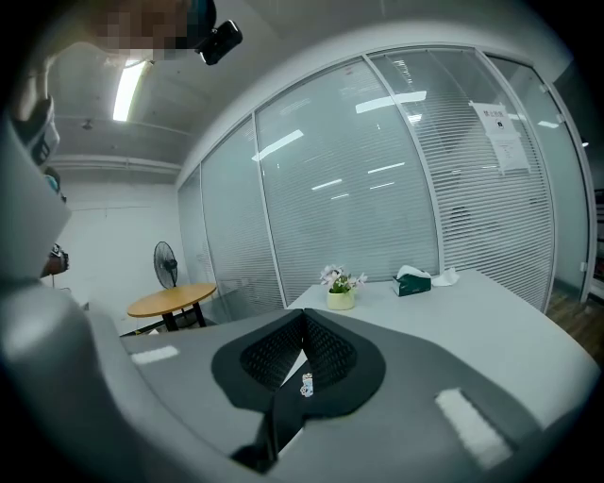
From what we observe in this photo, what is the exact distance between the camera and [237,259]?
1318mm

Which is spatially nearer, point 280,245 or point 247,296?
point 280,245

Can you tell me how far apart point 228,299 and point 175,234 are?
1691 mm

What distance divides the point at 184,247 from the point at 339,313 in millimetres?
2704

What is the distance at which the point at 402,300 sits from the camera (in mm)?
494

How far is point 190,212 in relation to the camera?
1802 mm

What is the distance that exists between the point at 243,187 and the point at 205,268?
129.1cm

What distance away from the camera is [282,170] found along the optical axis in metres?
0.98

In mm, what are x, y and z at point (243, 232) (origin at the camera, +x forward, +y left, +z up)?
(1236, 559, 51)

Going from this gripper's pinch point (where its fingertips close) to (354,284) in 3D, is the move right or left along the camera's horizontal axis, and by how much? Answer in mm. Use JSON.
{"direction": "right", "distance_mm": 207}

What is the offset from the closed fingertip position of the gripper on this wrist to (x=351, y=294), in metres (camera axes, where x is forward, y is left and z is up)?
(0.450, -0.203, -0.184)

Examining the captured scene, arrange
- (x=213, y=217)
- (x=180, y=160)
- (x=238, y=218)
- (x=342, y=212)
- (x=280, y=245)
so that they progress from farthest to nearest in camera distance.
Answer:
1. (x=180, y=160)
2. (x=213, y=217)
3. (x=238, y=218)
4. (x=280, y=245)
5. (x=342, y=212)

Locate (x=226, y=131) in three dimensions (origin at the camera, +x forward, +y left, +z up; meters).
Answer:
(1.246, 0.870, 1.184)

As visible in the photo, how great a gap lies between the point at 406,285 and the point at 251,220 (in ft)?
3.79

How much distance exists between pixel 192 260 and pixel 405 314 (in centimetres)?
263.4

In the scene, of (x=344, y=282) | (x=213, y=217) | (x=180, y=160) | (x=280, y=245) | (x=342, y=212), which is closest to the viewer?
(x=344, y=282)

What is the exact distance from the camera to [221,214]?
138.0cm

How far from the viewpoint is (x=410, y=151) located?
1.978 feet

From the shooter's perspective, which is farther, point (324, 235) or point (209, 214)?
point (209, 214)

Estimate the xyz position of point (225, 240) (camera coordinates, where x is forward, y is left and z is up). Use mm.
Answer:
(1385, 834, -20)

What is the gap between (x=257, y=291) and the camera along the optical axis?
1237 millimetres

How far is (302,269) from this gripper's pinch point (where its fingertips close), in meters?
0.90

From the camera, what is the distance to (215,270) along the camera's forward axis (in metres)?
1.56

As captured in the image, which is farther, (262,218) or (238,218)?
(238,218)

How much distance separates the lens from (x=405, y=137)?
0.60 m

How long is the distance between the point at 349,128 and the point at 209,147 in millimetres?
1728

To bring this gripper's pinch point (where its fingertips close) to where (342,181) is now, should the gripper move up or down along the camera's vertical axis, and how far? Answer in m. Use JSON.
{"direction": "up", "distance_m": 0.390}
